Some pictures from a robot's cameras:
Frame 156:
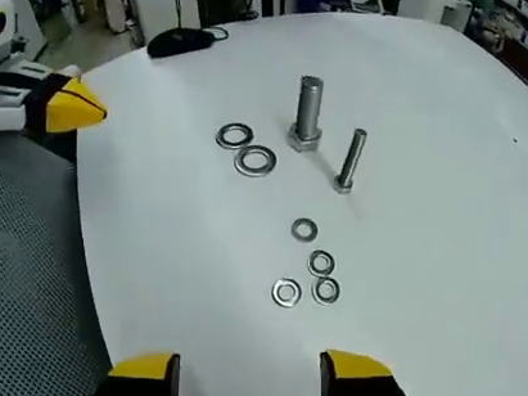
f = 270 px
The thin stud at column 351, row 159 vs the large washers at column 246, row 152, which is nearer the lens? The thin stud
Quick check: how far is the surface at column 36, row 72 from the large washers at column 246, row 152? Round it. 21 cm
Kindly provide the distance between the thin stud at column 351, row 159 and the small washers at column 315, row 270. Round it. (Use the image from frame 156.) 8 cm
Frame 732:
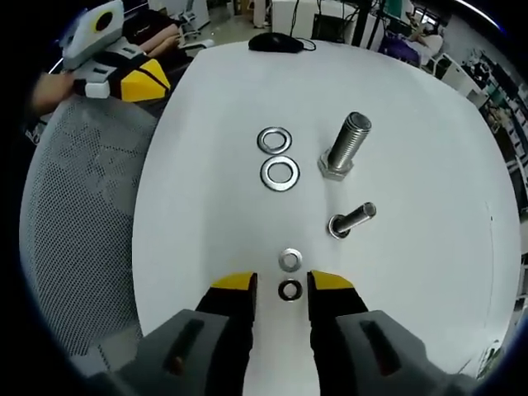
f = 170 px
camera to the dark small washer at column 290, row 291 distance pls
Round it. 13 cm
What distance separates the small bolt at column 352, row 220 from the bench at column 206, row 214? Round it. 12 cm
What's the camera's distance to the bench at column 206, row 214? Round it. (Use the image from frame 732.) 15 cm
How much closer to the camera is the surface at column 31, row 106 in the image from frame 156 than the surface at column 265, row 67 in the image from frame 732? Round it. 9 cm
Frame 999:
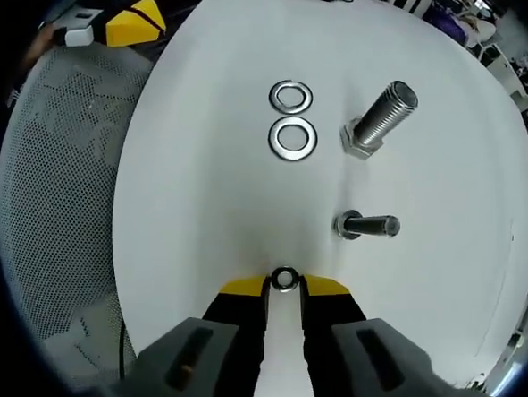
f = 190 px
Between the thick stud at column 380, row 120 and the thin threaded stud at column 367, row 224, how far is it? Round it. 6 cm
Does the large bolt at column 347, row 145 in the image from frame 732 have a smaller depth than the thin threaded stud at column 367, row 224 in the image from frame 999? No
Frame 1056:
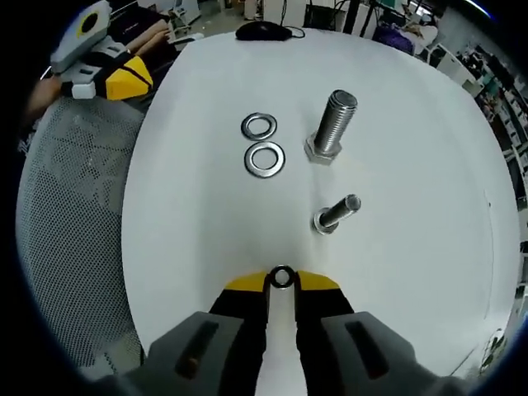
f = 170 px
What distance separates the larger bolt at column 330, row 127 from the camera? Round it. 11 cm
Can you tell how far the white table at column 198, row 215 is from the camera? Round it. 14 cm
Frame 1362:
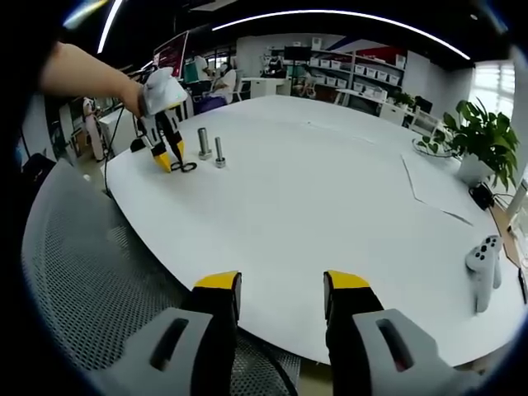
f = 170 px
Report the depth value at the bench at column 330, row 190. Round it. 29 cm
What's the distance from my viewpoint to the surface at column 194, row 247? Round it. 19 cm
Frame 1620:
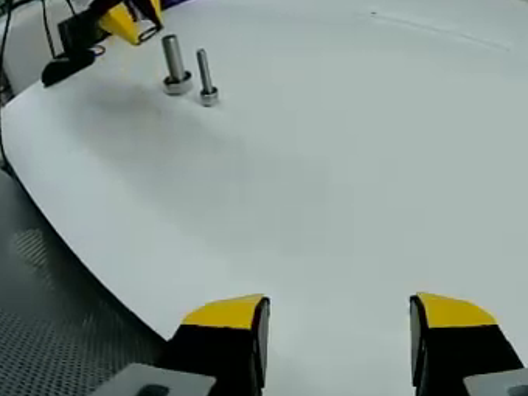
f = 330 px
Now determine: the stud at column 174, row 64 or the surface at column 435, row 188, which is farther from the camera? The stud at column 174, row 64
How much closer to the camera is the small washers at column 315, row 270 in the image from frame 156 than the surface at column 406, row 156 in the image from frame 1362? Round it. 26 cm
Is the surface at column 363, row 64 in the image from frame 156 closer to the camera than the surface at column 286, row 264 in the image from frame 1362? No
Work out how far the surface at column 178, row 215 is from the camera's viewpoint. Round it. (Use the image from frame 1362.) 23 cm
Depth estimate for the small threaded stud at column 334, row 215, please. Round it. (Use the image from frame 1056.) 10 cm
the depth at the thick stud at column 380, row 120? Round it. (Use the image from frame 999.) 9 cm
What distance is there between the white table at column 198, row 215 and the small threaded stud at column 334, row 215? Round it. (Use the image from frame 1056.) 11 cm
